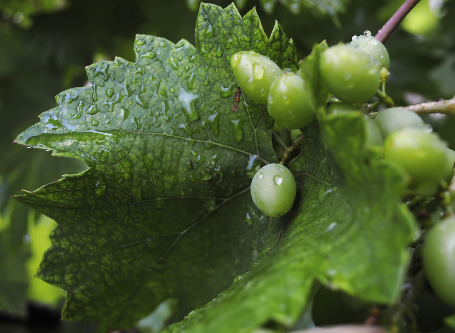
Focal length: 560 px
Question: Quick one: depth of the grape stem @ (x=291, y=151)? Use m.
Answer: 0.178 m

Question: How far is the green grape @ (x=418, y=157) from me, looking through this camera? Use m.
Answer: 0.124 m

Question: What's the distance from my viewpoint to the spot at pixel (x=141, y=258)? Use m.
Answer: 0.199 m

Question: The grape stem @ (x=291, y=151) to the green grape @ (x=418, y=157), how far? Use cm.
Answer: 5.9 cm

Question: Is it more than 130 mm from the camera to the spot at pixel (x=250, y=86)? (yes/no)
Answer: yes

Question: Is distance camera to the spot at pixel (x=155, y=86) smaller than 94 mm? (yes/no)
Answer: no

